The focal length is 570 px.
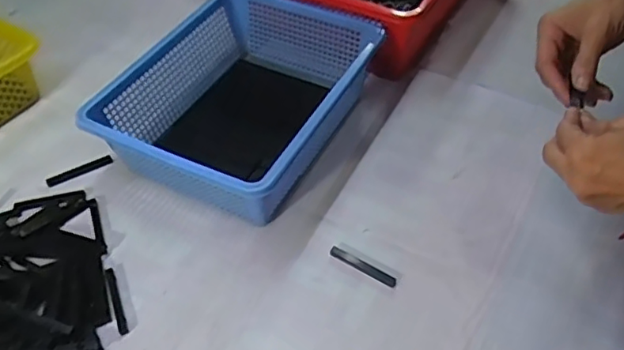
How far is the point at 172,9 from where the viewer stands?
3.050ft

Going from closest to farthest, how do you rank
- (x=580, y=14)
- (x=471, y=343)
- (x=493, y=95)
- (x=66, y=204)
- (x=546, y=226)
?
(x=580, y=14) → (x=471, y=343) → (x=546, y=226) → (x=66, y=204) → (x=493, y=95)

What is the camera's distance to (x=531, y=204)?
621 millimetres

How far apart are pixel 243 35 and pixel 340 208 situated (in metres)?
0.310

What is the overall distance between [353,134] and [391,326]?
269mm

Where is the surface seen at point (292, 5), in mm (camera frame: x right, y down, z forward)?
(-25, -222, 759)

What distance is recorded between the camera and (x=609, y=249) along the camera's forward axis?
0.562 meters

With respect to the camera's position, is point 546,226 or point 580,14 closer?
point 580,14

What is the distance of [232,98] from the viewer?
0.806 m

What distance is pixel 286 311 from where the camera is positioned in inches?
22.91

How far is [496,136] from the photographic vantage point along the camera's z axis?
0.704 m

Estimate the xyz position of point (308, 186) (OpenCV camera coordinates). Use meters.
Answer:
(-0.003, 0.014, 0.680)

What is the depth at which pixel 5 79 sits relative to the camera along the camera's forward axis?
75.8cm

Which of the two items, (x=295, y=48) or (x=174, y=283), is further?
(x=295, y=48)

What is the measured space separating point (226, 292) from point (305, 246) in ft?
0.312

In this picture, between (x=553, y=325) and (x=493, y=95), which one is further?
(x=493, y=95)

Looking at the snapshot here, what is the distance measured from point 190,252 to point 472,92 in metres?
0.424

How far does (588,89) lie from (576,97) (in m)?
0.015

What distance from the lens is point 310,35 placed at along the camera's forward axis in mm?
772

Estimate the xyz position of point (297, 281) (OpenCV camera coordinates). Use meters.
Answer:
(-0.015, 0.112, 0.603)

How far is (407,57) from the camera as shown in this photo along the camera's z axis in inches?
31.27

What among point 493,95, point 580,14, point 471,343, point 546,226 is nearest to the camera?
point 580,14

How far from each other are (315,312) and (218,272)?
0.116 m
